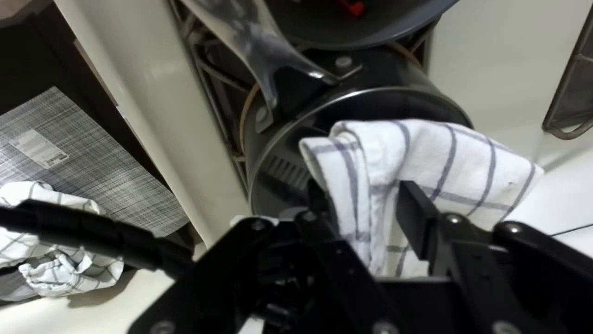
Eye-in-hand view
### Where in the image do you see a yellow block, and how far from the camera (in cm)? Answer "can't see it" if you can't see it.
can't see it

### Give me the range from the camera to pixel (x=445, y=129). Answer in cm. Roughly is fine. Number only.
17

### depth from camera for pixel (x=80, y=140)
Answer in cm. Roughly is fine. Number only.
53

